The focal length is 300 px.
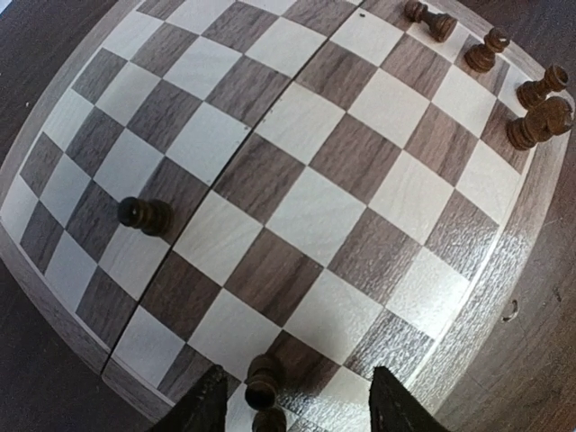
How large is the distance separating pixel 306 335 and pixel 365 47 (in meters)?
0.136

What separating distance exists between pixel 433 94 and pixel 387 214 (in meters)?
0.065

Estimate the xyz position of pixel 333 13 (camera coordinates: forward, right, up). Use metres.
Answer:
(0.131, 0.019, 0.110)

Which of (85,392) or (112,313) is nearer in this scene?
(112,313)

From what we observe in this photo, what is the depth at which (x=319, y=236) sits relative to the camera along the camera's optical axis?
0.122m

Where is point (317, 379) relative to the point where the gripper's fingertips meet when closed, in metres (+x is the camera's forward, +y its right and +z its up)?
(0.024, 0.008, -0.012)

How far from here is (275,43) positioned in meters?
0.130

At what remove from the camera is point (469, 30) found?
5.12 inches

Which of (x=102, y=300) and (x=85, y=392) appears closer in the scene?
(x=102, y=300)

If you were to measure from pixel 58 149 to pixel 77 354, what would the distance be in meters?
0.111

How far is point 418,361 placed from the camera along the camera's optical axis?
11.7cm

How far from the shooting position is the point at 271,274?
0.121 meters

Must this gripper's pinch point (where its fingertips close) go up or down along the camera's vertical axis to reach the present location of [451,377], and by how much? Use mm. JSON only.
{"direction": "down", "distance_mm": 18}

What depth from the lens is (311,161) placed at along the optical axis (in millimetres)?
125

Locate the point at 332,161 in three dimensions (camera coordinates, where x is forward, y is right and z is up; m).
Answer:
(0.125, 0.015, 0.027)

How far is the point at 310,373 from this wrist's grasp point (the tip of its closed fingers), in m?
0.027

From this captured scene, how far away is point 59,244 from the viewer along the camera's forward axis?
125 millimetres

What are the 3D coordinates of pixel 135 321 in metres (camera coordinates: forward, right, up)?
(0.120, -0.073, -0.044)

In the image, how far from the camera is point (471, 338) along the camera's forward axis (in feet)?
0.385

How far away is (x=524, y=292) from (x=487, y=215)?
6.7cm

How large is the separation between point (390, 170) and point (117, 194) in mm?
125

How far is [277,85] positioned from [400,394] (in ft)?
0.424

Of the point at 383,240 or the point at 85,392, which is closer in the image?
the point at 383,240

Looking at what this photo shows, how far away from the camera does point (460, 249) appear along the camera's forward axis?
0.396 feet

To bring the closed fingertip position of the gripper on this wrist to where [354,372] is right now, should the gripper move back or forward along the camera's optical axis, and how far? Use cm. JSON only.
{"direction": "forward", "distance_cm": 2.4}
